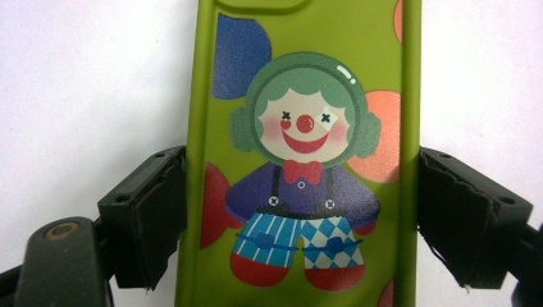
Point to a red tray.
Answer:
I'd need a view that shows the red tray, and this one doesn't.
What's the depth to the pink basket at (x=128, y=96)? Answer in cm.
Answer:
This photo doesn't show any pink basket.
Does this frame include the case?
Answer:
Yes
